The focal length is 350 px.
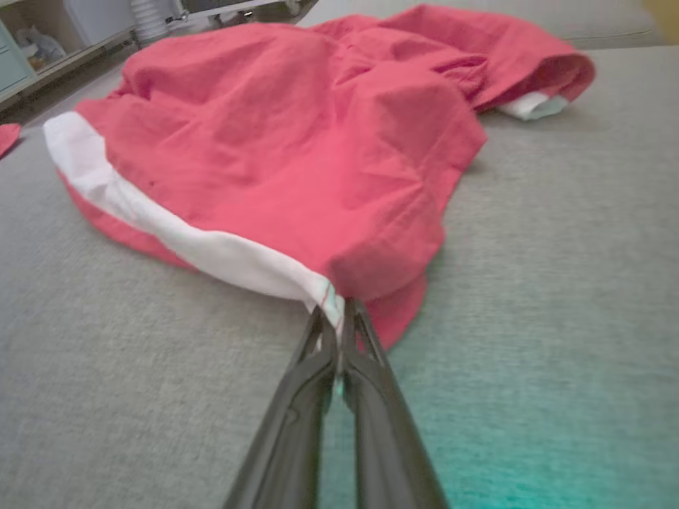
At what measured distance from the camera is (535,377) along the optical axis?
0.097 metres

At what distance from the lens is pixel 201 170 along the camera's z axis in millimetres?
170

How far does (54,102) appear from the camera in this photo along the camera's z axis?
198.4 centimetres

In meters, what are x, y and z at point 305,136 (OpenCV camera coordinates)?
(-0.018, -0.062, 0.189)

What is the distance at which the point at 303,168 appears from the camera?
0.569ft

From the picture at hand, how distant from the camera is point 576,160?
0.529 feet

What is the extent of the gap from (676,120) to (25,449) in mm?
316

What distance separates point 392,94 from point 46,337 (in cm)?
17.8

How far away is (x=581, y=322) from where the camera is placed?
10.6cm

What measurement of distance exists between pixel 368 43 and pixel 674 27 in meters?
0.508

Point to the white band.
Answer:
(180, 240)

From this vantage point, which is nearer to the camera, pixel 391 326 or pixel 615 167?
pixel 391 326

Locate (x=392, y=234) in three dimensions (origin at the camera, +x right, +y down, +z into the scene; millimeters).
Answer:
(18, -7, 118)

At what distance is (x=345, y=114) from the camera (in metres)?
0.183

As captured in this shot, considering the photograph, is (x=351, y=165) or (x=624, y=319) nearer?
(x=624, y=319)

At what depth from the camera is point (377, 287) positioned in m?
0.113

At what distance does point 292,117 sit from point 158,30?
132.92 inches

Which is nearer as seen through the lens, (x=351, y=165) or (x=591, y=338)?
(x=591, y=338)
